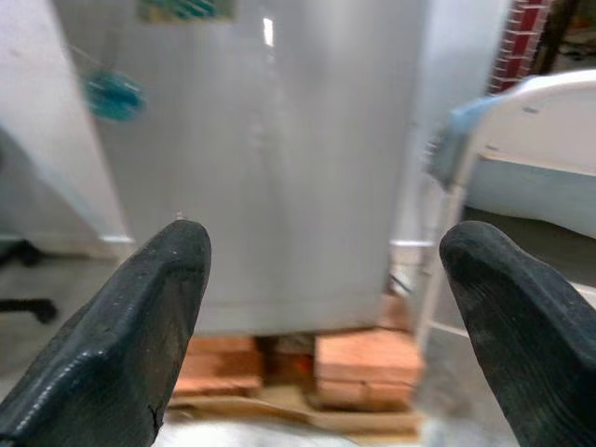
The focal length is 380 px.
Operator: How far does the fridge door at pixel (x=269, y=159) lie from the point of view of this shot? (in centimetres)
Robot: It's about 55.4 centimetres away.
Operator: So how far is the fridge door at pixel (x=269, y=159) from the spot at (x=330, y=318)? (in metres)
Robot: 0.381 metres
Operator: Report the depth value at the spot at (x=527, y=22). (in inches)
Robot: Approximately 32.0 inches.
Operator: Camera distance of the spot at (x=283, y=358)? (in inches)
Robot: 37.4 inches.
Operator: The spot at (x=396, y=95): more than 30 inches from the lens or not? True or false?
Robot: False.
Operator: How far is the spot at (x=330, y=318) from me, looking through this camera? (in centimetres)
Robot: I'd say 77.5 centimetres.
